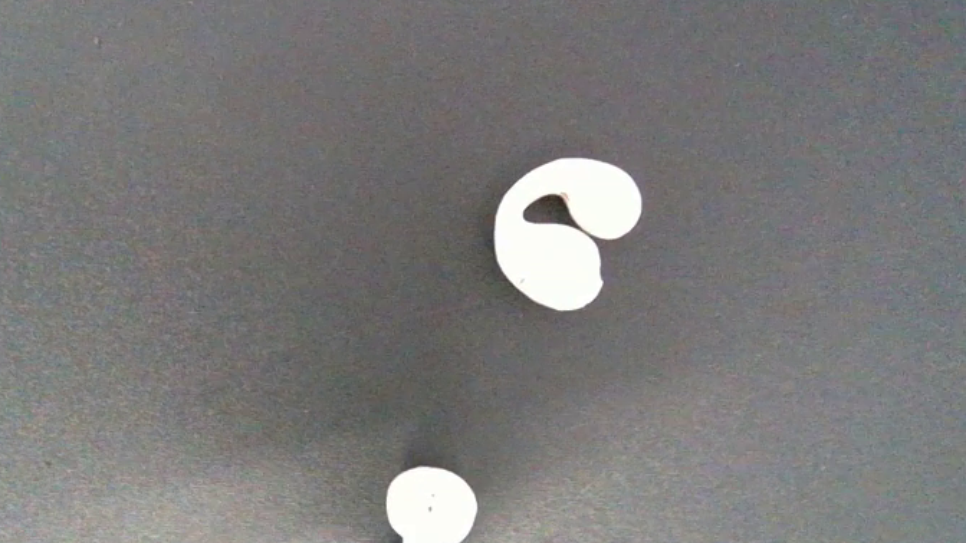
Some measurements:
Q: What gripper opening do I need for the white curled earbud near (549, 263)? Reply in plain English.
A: Close to 1.9 centimetres.
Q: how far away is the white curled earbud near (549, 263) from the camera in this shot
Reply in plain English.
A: Its depth is about 11.4 centimetres.
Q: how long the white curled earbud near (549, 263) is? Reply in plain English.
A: Somewhere around 2.8 centimetres.
